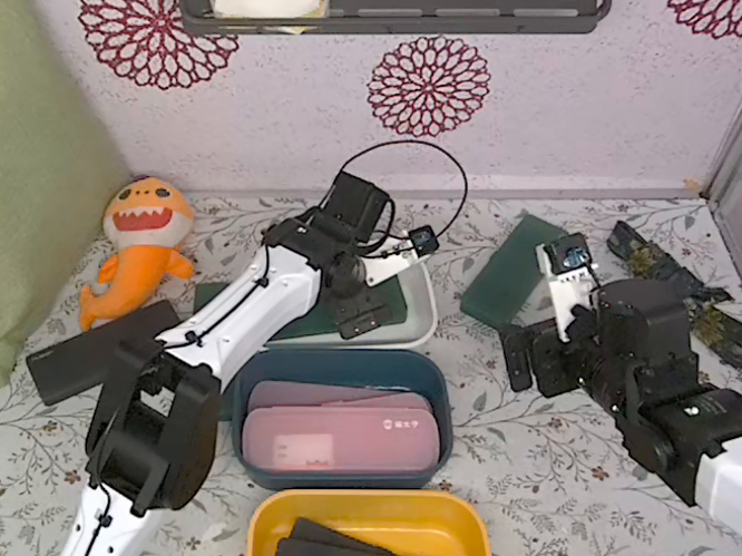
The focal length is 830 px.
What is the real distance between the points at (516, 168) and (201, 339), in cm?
75.4
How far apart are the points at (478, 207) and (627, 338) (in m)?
0.609
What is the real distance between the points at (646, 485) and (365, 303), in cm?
38.2
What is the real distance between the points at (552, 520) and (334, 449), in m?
0.254
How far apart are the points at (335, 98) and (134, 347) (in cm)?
62.0
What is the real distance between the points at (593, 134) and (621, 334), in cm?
64.9
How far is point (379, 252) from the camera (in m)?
0.930
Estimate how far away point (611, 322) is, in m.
0.654
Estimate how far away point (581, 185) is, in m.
1.276
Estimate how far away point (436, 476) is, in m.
0.946
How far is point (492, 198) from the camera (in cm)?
123.9
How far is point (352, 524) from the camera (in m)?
0.915
